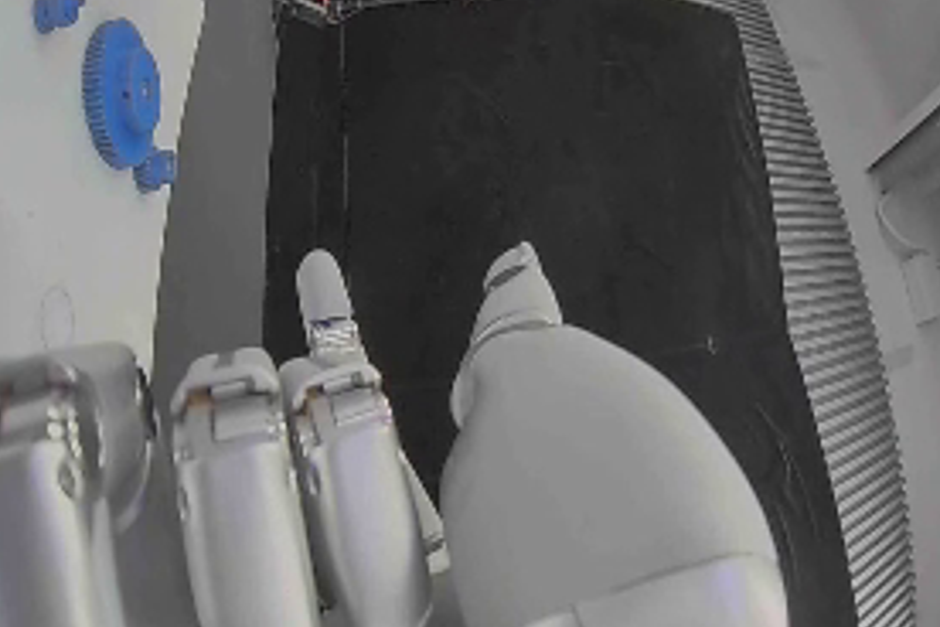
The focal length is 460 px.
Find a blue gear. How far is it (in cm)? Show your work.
Pixel: (120, 76)
Edge pixels: (120, 18), (120, 168)
Apparent size = 168 − 18 = 150 px
Actual size ≈ 6.1 cm
Distance from the camera = focal length × actual size / apparent size = 460 × 6.1 / 150 = 18.7 cm
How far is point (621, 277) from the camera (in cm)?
99.1
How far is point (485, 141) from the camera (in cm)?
95.7
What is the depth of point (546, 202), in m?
0.971
